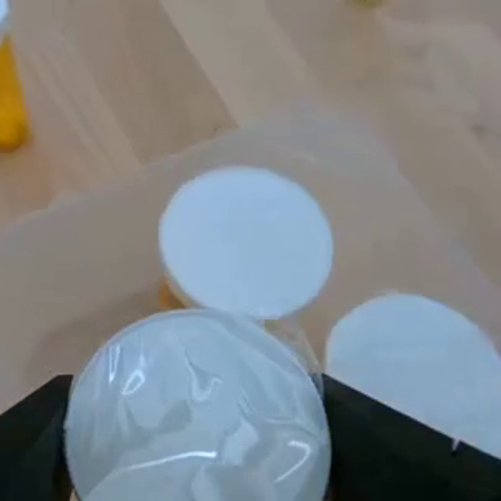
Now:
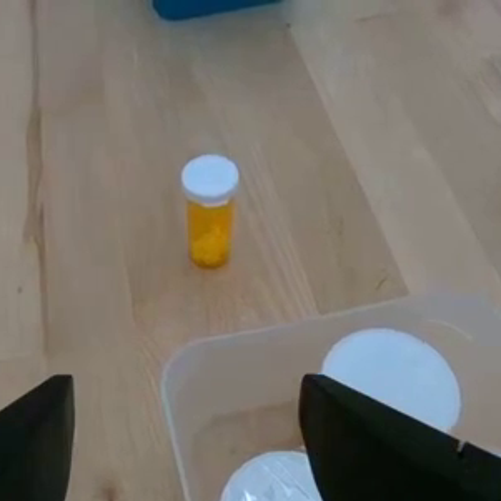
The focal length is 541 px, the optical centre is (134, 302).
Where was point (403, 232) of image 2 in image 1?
[229, 70]
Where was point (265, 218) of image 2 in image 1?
[67, 78]
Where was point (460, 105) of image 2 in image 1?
out of view
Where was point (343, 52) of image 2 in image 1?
out of view
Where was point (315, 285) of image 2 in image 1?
[141, 148]
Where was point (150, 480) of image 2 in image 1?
out of view
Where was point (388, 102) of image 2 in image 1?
out of view
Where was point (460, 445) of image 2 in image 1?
on the gripper
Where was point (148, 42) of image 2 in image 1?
out of view
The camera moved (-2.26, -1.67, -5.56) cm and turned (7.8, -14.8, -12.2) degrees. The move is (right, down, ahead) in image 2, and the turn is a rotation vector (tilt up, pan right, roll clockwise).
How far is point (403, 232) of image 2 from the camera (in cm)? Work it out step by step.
Same point in image 1: (229, 70)
Lens distortion: small
With the camera's turn undone = (229, 70) rotated by (-7.8, 14.8, 12.2) degrees = (417, 177)
Shift in y = 177 - 232 = -55 px
Pixels from centre = 177 - 302 = -125 px
Depth = (focal length * move down - pixels from centre * move ahead) / shift = (541 * (-1.67) - (-125) * (-5.56)) / (-55) = (-903.47 - 695) / (-55) = -1598.47 / (-55) = 29.1 cm
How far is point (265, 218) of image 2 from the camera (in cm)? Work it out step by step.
Same point in image 1: (67, 78)
Lens distortion: small
With the camera's turn undone = (67, 78) rotated by (-7.8, 14.8, 12.2) degrees = (246, 164)
Shift in y = 164 - 218 = -54 px
Pixels from centre = 164 - 302 = -138 px
Depth = (focal length * move down - pixels from centre * move ahead) / shift = (541 * (-1.67) - (-138) * (-5.56)) / (-54) = (-903.47 - 767.28) / (-54) = -1670.75 / (-54) = 30.9 cm
